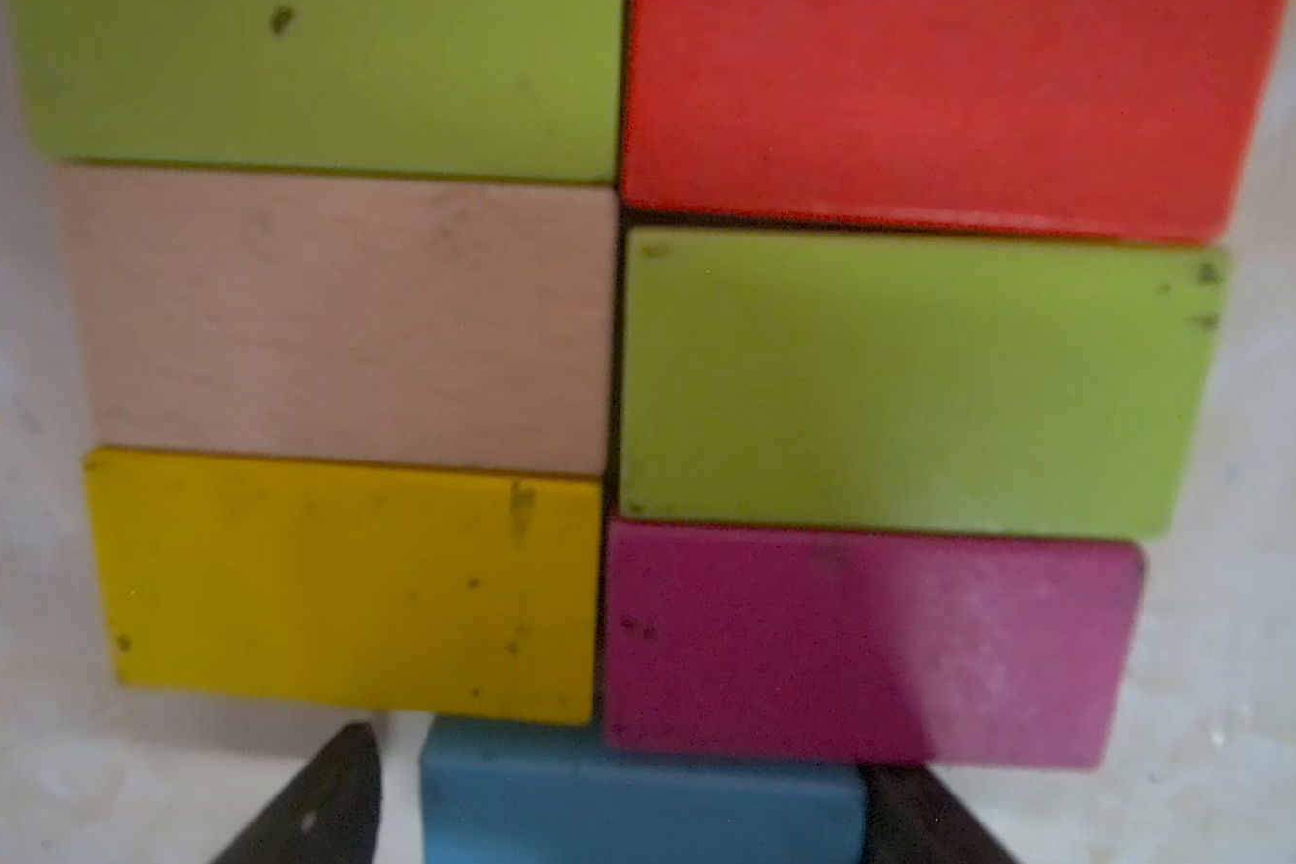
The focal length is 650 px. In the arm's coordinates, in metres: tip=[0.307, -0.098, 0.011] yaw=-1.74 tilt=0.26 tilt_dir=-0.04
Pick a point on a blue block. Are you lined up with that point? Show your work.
Blue block: at (632, 844)
Spot straight below the gripper: (607, 761)
Error right in the picture: about 0.004 m
Error up in the picture: about -0.001 m
Picture right, in the arm's axes = (cos(yaw), sin(yaw)) = (cos(-1.74), sin(-1.74)) = (-0.168, -0.986)
Picture up, in the arm's axes = (-sin(yaw), cos(yaw)) = (0.986, -0.168)
Move = error right * picture right + error up * picture up = 0.004 * (-0.168, -0.986) + (-0.001) * (0.986, -0.168) = (-0.002, -0.004) m
Target = tip + move = (0.307, -0.098) + (-0.002, -0.004) = (0.305, -0.102) m
Distance to move = sqrt((-0.002)^2 + (-0.004)^2) = 0.004 m
Lined up (within 0.02 m)? 0.004 < 0.02, so yes
